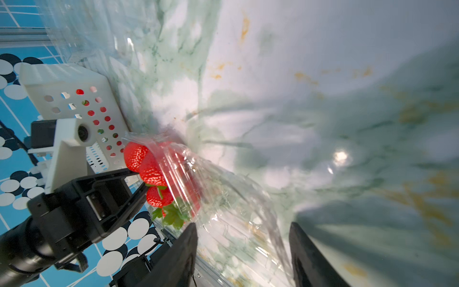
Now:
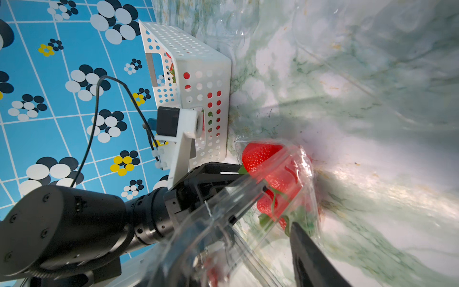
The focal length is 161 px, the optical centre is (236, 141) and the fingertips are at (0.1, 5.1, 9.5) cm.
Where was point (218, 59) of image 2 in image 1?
[87, 78]
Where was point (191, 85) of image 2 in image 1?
[59, 107]
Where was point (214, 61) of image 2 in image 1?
[81, 80]
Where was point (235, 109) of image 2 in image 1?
[127, 119]
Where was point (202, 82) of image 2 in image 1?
[74, 102]
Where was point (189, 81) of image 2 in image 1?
[54, 103]
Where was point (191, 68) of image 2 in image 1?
[51, 91]
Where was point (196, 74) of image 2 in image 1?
[61, 96]
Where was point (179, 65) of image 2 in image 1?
[31, 89]
